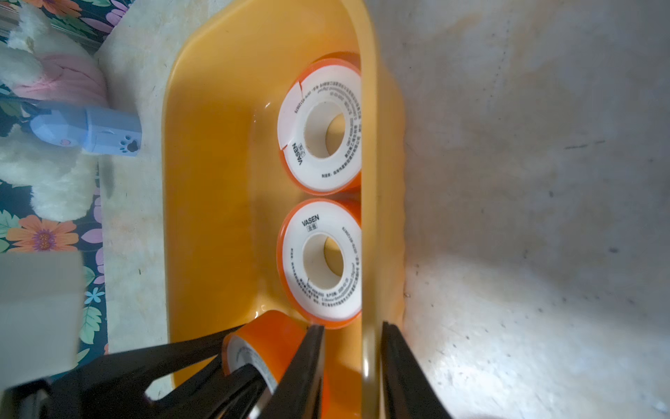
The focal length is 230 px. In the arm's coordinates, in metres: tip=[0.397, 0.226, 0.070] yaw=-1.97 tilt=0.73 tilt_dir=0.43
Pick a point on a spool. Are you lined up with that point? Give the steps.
Spool: pixel (322, 162)
Where the gripper would land if it went straight down: (396, 294)
Gap right in the image: about -0.032 m
Gap up in the image: about 0.074 m
Image right, in the arm's axes = (cos(yaw), sin(yaw)) = (cos(-1.97), sin(-1.97)) = (-0.389, -0.921)
Image up, in the arm's axes = (-sin(yaw), cos(yaw)) = (0.921, -0.389)
Move = gap right * image right + gap up * image up = -0.032 * (-0.389, -0.921) + 0.074 * (0.921, -0.389) = (0.081, 0.001) m
New position = tip + move = (0.397, 0.226) + (0.081, 0.001) = (0.478, 0.227) m
Length of the move = sqrt(0.081^2 + 0.001^2) = 0.081 m
Lined up (within 0.02 m)? 0.081 >= 0.02, so no
